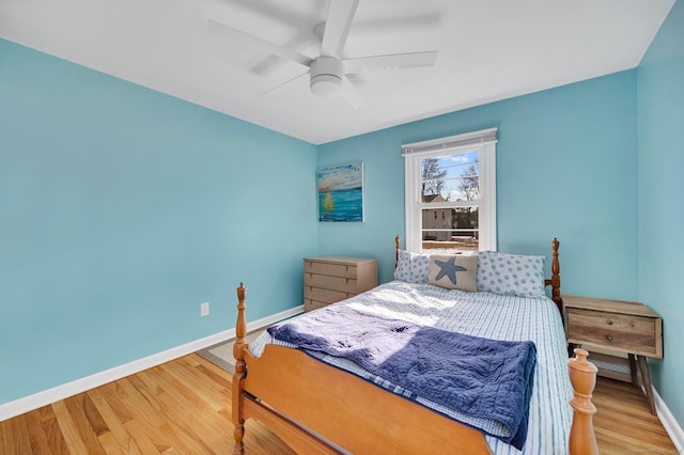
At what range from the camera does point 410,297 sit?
7.39 feet

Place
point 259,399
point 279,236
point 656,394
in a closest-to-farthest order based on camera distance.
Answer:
point 259,399 < point 656,394 < point 279,236

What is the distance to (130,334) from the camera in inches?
91.1

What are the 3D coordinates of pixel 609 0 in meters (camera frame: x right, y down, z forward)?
(1.42, -1.21, 1.49)

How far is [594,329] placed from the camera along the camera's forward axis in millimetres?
2010

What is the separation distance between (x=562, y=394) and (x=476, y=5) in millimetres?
1868

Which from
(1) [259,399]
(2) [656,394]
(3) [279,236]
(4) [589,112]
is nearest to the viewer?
(1) [259,399]

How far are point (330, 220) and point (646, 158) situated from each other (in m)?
3.08

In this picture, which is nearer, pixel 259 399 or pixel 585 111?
pixel 259 399

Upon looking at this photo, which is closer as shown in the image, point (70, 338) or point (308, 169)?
point (70, 338)

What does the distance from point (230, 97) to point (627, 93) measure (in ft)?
10.8

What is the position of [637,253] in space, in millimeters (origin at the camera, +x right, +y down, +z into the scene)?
(2267, 201, 2156)

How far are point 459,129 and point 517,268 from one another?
4.93ft

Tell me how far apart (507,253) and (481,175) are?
80 cm

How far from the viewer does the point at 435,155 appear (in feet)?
10.2

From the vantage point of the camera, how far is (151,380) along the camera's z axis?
220 cm

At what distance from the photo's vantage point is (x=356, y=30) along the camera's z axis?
5.52 feet

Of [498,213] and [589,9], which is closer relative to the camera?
[589,9]

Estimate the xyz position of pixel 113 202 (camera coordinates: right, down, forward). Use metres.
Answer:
(-1.81, -0.20, 2.23)

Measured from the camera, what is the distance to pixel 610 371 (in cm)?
214

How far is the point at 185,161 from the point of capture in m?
2.65

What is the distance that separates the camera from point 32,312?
6.20 ft

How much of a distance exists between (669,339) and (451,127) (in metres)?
2.30
